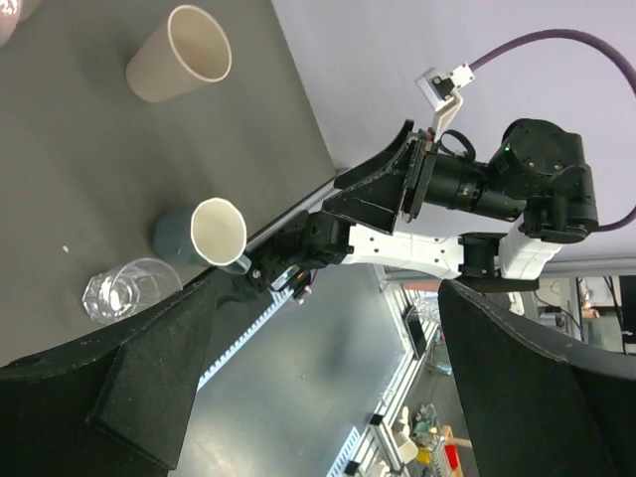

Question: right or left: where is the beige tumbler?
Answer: Left

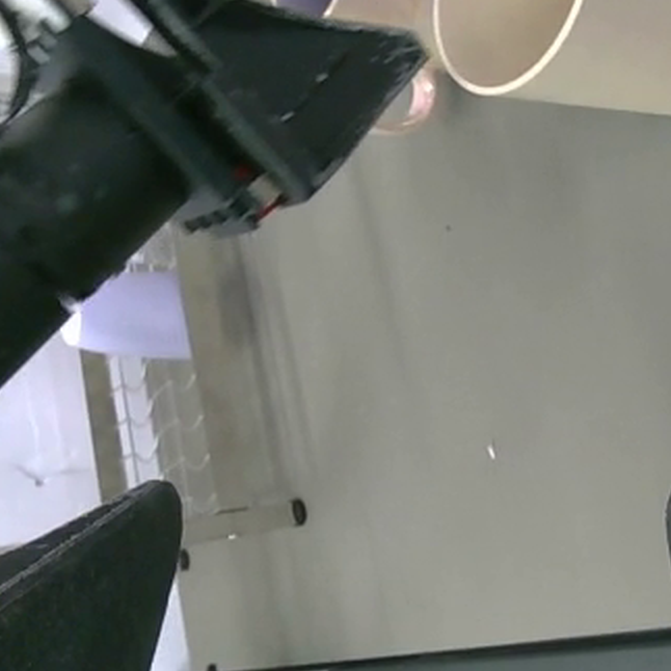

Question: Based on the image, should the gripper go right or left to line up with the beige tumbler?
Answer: Right

